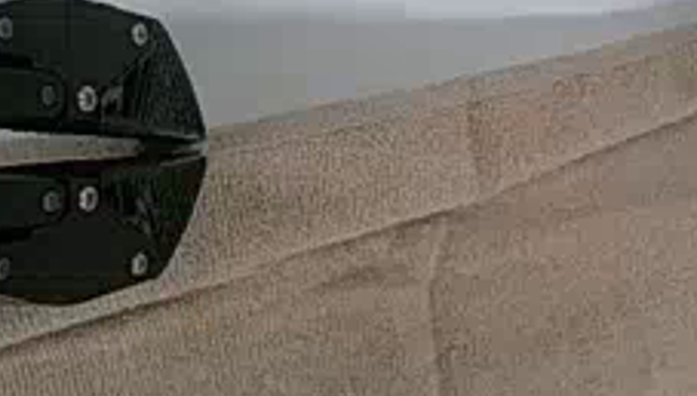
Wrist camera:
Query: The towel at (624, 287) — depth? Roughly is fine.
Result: 31 centimeters
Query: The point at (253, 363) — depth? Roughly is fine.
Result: 26 centimeters
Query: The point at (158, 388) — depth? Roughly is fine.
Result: 25 centimeters
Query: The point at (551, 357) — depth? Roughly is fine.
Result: 31 centimeters
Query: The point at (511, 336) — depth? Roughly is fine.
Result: 30 centimeters
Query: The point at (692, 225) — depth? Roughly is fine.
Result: 32 centimeters
